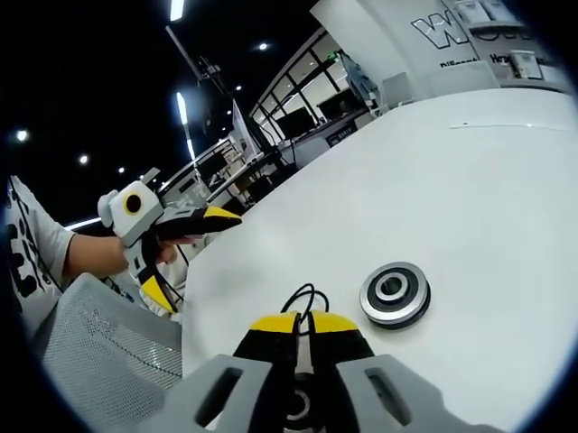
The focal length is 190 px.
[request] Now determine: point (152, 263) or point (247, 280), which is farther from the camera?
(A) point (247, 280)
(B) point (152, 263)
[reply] (A)
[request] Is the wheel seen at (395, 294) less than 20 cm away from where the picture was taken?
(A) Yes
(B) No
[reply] (A)
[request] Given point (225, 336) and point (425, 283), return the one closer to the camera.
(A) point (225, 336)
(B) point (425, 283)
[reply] (B)
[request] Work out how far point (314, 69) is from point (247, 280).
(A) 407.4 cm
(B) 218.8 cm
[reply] (A)
